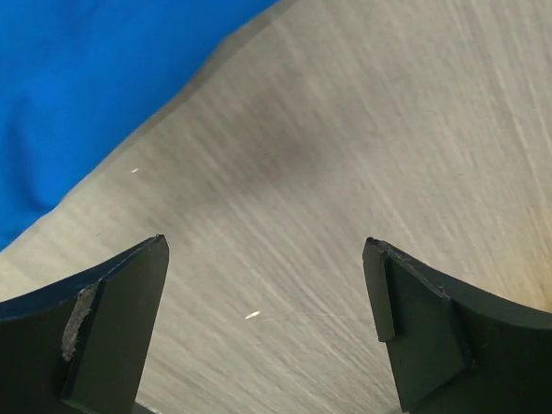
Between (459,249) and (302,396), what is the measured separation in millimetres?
151

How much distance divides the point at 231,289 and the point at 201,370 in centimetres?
6.5

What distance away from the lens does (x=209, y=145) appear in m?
0.173

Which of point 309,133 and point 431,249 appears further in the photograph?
point 431,249

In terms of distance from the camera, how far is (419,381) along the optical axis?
10.0cm

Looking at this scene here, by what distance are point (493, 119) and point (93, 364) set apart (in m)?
0.217

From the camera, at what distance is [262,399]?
0.258 metres

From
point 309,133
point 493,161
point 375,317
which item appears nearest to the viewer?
point 375,317

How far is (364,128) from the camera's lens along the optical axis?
0.186 metres

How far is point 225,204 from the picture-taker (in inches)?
7.39

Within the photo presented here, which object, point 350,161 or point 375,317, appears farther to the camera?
point 350,161

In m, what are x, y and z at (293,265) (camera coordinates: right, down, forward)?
(0.010, 0.034, 0.213)

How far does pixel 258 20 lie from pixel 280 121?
1.77 inches

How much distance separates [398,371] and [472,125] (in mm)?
145

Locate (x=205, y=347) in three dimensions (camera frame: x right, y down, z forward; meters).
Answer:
(-0.043, 0.086, 0.226)

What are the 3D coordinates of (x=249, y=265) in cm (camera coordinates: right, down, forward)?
(-1.5, 3.3, 20.7)

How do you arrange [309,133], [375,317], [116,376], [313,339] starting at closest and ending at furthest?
[116,376]
[375,317]
[309,133]
[313,339]

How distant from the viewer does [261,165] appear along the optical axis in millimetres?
183

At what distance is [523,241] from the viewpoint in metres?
0.247

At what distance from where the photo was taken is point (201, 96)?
0.163 metres

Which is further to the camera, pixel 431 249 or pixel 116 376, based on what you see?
pixel 431 249

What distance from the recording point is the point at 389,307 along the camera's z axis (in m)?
0.125

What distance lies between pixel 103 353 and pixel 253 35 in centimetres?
13.3
